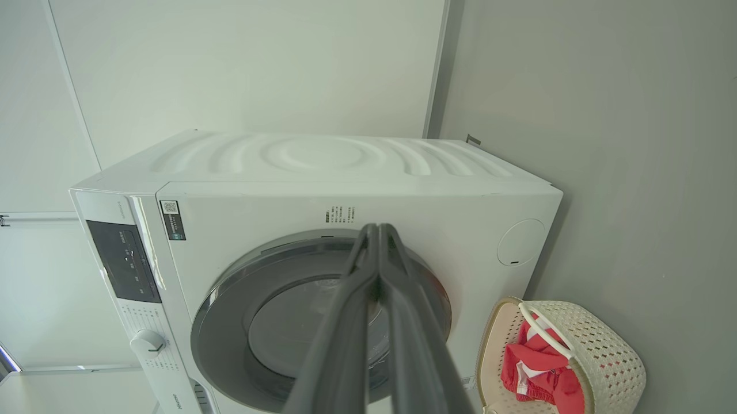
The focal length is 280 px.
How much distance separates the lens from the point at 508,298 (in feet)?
1.574

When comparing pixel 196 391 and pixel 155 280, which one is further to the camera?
pixel 196 391

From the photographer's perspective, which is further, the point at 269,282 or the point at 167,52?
the point at 167,52

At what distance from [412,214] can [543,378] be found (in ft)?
1.143

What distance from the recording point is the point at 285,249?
419 millimetres

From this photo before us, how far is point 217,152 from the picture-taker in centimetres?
54.9

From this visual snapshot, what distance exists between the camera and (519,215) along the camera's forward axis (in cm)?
45.9

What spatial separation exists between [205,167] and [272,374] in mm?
428

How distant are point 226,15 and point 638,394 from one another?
3.790 feet

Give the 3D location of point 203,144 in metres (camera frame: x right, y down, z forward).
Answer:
(-0.352, -0.174, 0.600)

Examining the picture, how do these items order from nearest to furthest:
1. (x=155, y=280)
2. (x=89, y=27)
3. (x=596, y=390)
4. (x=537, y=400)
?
(x=596, y=390) < (x=155, y=280) < (x=537, y=400) < (x=89, y=27)

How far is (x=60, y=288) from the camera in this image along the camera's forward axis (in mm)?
1024

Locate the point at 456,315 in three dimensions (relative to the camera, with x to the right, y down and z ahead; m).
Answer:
(0.170, 0.175, 0.550)

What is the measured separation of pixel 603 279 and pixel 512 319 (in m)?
0.155

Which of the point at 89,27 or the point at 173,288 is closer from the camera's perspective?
the point at 173,288

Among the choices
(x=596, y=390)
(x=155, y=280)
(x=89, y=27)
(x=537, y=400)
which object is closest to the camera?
(x=596, y=390)

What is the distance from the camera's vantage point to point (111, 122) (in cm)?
84.1

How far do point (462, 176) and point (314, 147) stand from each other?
32.1cm

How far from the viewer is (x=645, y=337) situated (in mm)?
377

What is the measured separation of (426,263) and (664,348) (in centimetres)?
33.4

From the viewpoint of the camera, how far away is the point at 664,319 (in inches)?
13.96

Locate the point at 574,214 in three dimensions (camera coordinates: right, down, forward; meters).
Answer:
(0.352, -0.020, 0.480)

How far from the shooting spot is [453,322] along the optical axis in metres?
0.558
